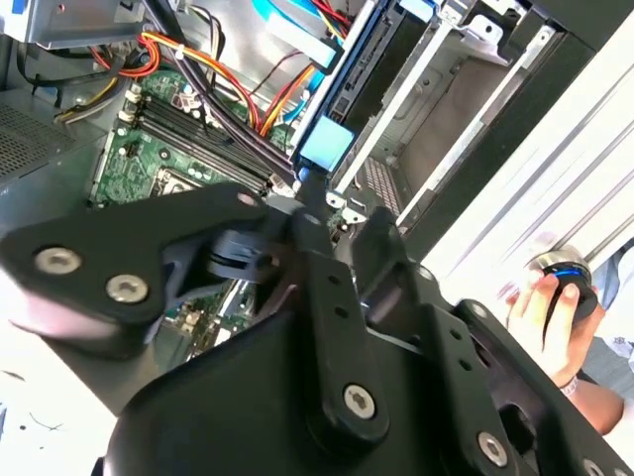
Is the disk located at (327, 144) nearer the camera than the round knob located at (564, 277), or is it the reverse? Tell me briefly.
The disk.
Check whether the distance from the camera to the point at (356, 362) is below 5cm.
no
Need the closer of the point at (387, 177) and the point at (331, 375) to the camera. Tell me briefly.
Going with the point at (331, 375).
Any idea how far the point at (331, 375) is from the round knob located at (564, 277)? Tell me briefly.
Around 42.6cm.
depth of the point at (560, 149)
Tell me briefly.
Roughly 37.5cm.
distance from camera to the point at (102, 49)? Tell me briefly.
Approximately 30.5cm.
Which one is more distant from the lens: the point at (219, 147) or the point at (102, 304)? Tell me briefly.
The point at (219, 147).
